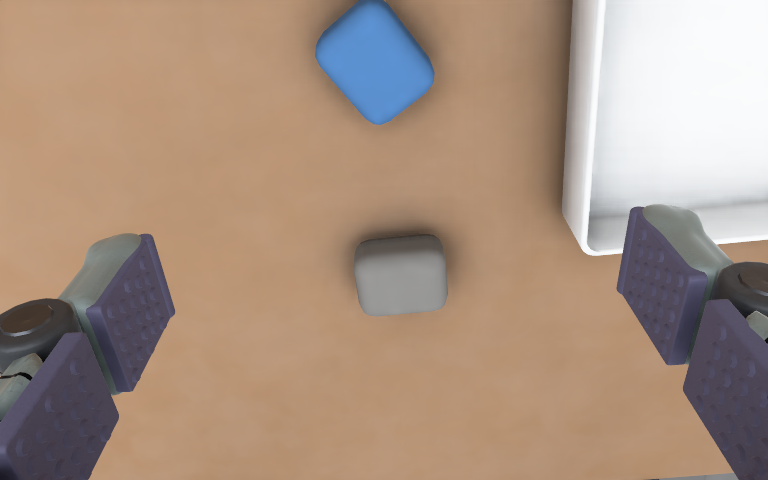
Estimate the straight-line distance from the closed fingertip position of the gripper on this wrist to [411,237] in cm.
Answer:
15.0

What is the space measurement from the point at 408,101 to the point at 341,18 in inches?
1.60

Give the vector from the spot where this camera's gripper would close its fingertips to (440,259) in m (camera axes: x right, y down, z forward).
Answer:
(0.025, 0.005, 0.138)

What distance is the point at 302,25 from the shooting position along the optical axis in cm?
24.6

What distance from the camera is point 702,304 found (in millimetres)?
113

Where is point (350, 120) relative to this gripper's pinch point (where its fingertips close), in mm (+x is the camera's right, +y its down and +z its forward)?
(-17, -58, 127)

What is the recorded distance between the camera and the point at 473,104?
26.4 cm

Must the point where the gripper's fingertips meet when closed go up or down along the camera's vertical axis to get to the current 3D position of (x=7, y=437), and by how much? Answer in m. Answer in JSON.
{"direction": "down", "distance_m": 0.024}

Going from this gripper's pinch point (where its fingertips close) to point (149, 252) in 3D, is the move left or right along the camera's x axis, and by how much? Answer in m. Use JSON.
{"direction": "left", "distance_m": 0.054}

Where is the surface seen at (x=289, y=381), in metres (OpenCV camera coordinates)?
(-0.055, 0.083, 0.349)

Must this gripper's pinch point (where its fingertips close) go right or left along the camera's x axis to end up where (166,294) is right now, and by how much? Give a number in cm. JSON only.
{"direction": "left", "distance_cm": 5.3}

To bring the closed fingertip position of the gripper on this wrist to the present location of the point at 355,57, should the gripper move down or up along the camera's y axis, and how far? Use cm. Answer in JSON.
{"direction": "up", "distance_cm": 7.4}

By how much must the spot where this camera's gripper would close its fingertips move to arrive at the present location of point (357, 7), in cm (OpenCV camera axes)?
(-1.2, -9.2, 8.4)

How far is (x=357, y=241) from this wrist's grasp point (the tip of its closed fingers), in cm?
16.1

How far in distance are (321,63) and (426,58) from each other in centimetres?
4.1

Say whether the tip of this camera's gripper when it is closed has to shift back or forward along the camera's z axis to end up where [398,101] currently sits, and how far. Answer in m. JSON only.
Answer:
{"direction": "forward", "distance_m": 0.097}

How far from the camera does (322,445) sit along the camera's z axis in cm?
37.7

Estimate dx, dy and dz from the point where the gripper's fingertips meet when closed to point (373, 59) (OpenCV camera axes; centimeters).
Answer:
(-0.6, -7.3, 8.8)

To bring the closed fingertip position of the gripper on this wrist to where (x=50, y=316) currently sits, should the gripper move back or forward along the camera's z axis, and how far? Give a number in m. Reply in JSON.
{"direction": "back", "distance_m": 0.032}

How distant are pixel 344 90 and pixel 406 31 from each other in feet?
0.108
